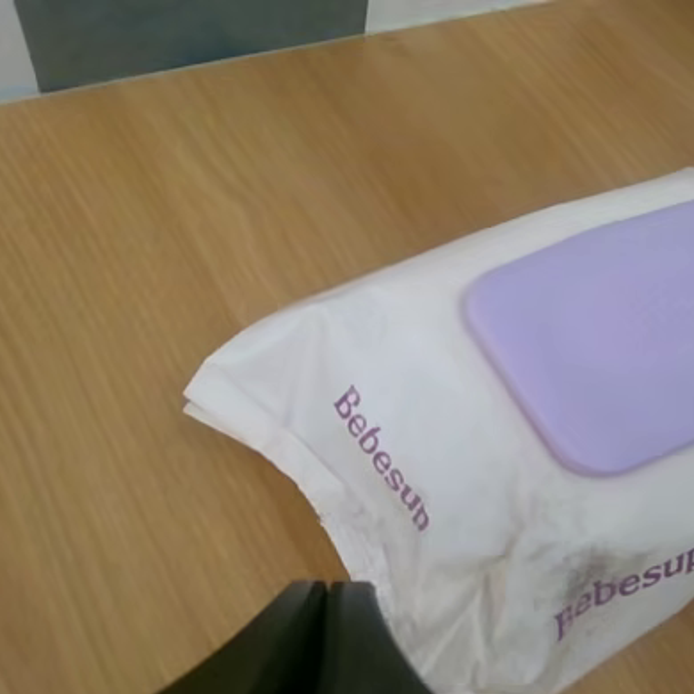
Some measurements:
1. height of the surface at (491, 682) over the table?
It's 0.049 m up.
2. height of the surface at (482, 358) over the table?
Its height is 0.073 m.
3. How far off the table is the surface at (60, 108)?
It's 0.000 m up.
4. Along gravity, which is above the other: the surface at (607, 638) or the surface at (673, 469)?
The surface at (673, 469) is higher.
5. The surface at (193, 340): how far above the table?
Its height is 0.000 m.
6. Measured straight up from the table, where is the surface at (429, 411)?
It's 0.068 m up.
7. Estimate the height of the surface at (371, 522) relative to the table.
Its height is 0.041 m.
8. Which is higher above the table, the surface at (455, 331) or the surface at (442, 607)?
The surface at (455, 331) is higher.
